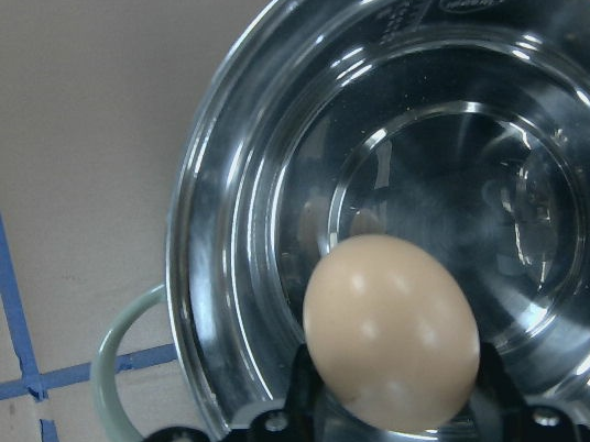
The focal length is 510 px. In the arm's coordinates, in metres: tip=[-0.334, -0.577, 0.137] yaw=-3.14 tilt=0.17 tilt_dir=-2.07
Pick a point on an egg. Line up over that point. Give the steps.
Egg: at (390, 327)
Going straight down, the gripper lands at: (394, 374)
Gap right in the image ≈ -0.005 m
Gap up in the image ≈ 0.020 m
Image right, in the arm's axes = (cos(yaw), sin(yaw)) = (cos(-3.14), sin(-3.14)) = (-1.000, -0.002)
Image up, in the arm's axes = (-sin(yaw), cos(yaw)) = (0.002, -1.000)
Move = gap right × image right + gap up × image up = -0.005 × (-1.000, -0.002) + 0.020 × (0.002, -1.000) = (0.005, -0.020) m
Target = tip + move = (-0.334, -0.577) + (0.005, -0.020) = (-0.329, -0.597) m
Distance to move = √(0.005² + (-0.020)²) = 0.021 m
Already lined up (within 0.02 m)? 0.021 ≥ 0.02, so no
